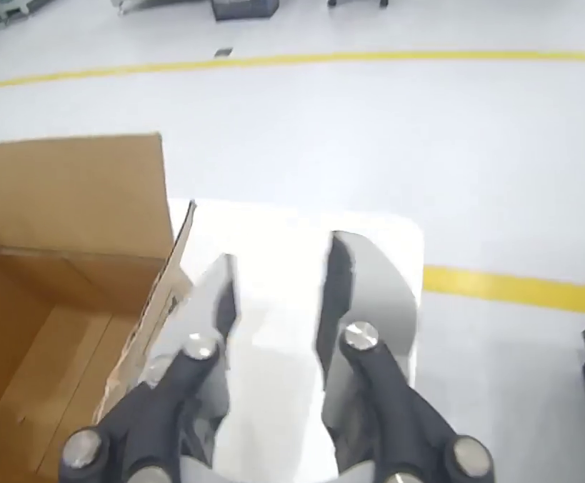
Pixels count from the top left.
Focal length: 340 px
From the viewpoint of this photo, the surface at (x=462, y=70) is 180 cm away.
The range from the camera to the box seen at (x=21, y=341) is 48 cm.
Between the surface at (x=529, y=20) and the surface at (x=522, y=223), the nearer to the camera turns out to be the surface at (x=522, y=223).
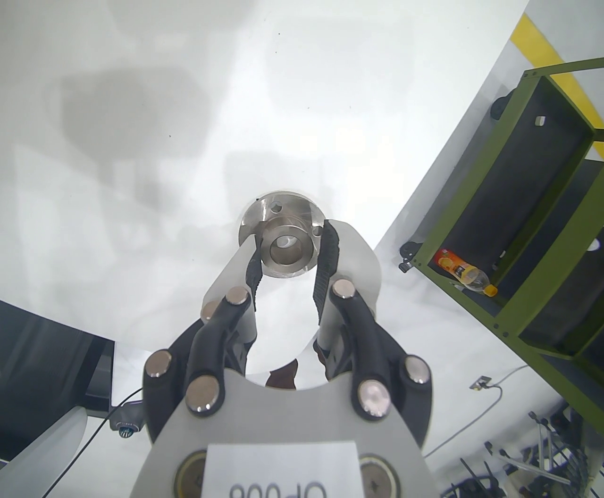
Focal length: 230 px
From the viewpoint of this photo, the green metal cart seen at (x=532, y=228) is 71 cm away.
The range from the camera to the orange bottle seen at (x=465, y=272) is 66 cm.
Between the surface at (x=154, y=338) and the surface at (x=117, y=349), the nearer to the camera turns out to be the surface at (x=154, y=338).
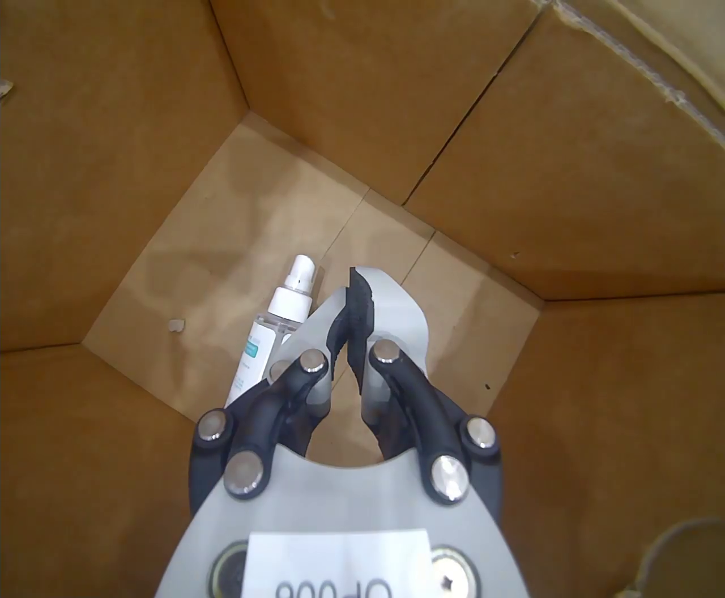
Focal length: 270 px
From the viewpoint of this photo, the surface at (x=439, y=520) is 6 cm away.
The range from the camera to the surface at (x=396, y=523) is 5 cm.
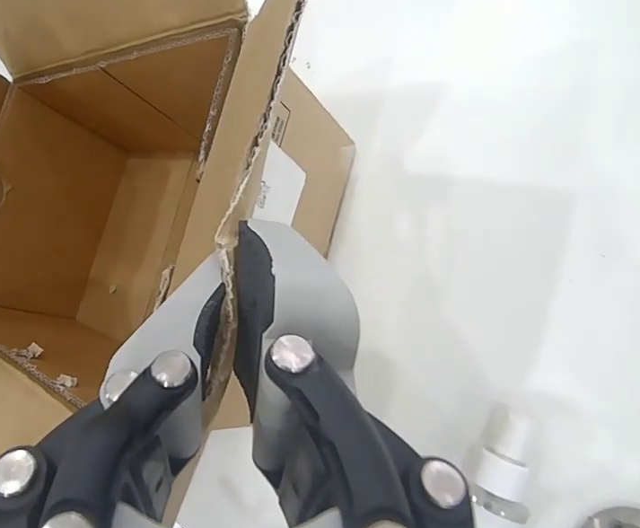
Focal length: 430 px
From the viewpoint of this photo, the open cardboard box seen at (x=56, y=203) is 41 cm away.
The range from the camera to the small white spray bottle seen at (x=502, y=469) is 25 cm.
